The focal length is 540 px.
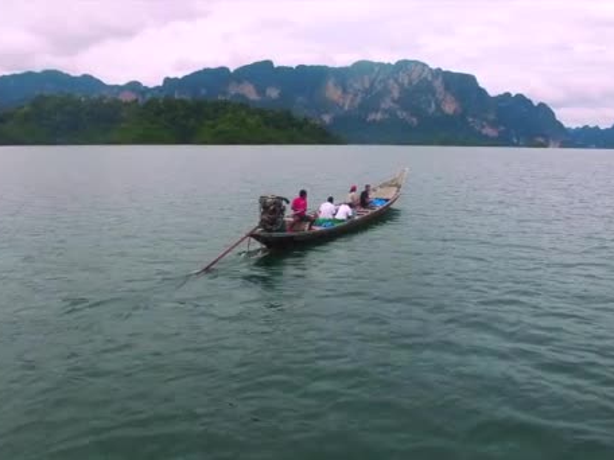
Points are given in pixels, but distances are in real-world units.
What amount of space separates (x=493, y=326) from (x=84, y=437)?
12824mm

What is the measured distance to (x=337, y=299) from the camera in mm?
20761

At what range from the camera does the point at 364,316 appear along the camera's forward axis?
61.2ft

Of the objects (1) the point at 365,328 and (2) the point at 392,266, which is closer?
(1) the point at 365,328

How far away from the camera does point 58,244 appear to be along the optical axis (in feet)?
101

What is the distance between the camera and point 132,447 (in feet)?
35.1

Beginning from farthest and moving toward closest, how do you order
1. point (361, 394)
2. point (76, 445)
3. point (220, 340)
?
point (220, 340) → point (361, 394) → point (76, 445)

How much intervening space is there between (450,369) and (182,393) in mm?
7010

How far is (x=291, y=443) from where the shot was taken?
10964 millimetres

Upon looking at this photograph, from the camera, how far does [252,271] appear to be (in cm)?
2508

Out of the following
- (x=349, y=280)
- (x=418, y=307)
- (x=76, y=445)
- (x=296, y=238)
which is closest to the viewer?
(x=76, y=445)

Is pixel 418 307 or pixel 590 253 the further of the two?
pixel 590 253

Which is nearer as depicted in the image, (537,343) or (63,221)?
(537,343)

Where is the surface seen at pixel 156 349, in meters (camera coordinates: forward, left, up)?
(15.60, 4.41, -3.50)

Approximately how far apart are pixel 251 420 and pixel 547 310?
1263 centimetres

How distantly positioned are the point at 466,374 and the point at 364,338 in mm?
3479

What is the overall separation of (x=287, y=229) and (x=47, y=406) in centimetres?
1848

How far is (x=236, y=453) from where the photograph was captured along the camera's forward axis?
10.6 m

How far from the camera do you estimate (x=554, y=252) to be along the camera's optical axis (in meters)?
29.9

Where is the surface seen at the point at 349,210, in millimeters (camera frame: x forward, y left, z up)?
(34470, -2689, 1236)

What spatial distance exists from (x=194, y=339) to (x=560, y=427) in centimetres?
1006

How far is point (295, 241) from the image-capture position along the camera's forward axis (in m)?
29.3

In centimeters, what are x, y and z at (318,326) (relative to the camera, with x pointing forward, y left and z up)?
(1775, -37, -318)
